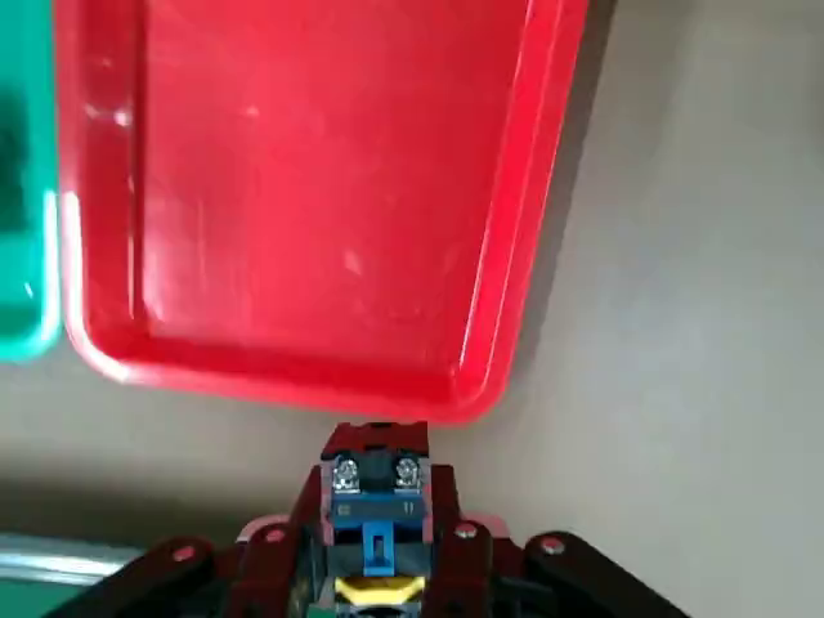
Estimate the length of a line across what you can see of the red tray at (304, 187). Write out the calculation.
True size ≈ 26.4 cm
Edge pixels: (63, 211), (542, 211)
Apparent size = 542 − 63 = 479 px
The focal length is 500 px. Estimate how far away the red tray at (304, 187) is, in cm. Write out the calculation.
Depth = focal length × true size ÷ apparent size = 500 × 26.4 ÷ 479 = 27.6 cm
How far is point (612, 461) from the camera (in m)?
0.349
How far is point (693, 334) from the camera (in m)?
0.326
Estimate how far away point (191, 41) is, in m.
0.278
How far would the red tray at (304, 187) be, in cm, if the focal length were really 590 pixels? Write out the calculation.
Depth = focal length × true size ÷ apparent size = 590 × 26.4 ÷ 479 = 32.5 cm
